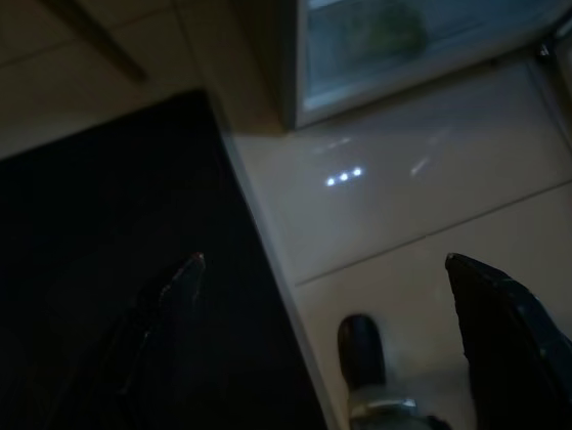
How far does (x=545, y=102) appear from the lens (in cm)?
72.3

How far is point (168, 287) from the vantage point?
8.6 centimetres

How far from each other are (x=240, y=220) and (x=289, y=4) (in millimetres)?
377

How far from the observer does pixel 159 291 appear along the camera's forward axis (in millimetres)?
84

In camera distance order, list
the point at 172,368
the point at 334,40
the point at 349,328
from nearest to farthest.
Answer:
1. the point at 172,368
2. the point at 334,40
3. the point at 349,328

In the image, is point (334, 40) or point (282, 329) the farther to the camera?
point (282, 329)

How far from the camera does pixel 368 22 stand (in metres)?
0.519

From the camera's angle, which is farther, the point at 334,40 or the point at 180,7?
the point at 180,7

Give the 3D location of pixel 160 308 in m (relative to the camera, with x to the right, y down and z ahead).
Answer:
(-0.025, 0.018, 0.081)

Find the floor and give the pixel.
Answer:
(428, 199)

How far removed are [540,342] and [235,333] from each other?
0.630 m

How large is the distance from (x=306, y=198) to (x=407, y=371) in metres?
0.328

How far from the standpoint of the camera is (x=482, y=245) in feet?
2.259

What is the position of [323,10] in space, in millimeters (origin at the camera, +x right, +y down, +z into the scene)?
(42, -228, 458)

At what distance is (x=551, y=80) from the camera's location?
28.45 inches

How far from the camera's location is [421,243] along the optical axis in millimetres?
690

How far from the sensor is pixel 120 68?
0.717m

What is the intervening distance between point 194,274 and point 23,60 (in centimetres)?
91.2
